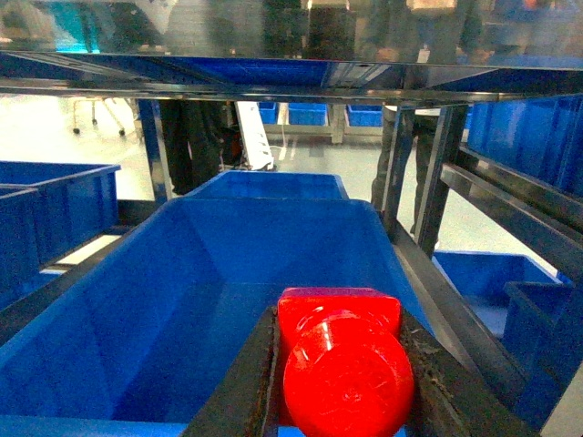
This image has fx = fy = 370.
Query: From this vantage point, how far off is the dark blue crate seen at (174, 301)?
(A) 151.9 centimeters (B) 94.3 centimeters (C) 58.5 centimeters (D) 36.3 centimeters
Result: C
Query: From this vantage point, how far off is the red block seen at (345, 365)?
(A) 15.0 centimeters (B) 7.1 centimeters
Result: B
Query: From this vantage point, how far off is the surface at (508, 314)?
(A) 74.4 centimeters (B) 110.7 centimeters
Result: A
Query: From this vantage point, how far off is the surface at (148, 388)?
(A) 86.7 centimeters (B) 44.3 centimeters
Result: B
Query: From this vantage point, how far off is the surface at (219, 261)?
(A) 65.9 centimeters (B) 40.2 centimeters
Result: A
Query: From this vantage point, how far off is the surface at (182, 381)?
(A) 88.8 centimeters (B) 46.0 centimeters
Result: B
